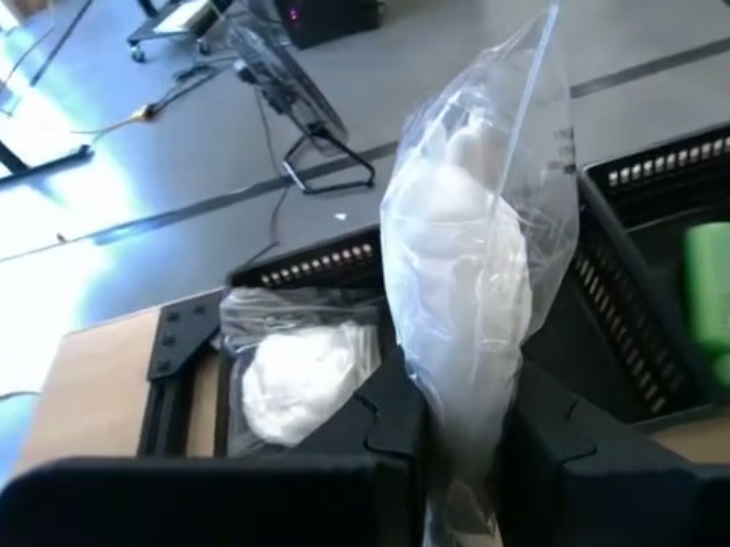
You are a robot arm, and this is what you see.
the point at (169, 32) distance from lens - 9.4 ft
lens-to-point at (98, 192) distance - 7.5 ft
the point at (621, 70) camera range - 5.6 ft
the point at (105, 90) depth (from camera) - 9.8 ft
camera proximity the point at (440, 462) vs the point at (636, 490) - the point at (636, 490)
distance camera to the point at (175, 52) - 10.0 ft
distance from the point at (175, 52) to the point at (440, 462) - 11.3 ft
